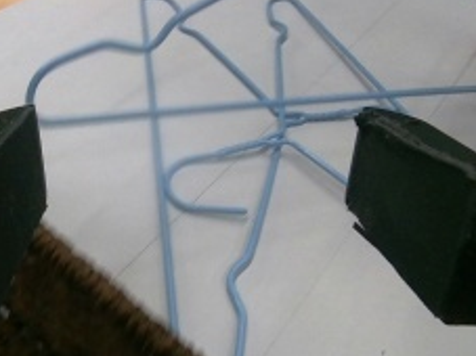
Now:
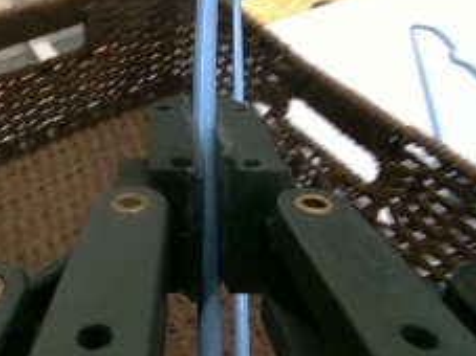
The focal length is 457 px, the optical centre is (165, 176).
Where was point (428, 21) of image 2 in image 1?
out of view
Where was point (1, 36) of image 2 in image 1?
out of view
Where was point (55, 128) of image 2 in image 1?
out of view
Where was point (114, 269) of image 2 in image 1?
on the gripper
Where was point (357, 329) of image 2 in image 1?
on the gripper
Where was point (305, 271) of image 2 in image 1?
on the gripper
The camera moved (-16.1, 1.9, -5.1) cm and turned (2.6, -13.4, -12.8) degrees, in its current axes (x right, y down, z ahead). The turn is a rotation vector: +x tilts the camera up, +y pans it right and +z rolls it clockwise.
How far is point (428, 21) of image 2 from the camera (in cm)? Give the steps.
Match in image 1: out of view, so can't triangulate
Depth by eye ~ 53.6 cm
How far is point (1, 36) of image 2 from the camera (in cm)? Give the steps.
Match in image 1: out of view, so can't triangulate
Depth by eye ~ 32.8 cm
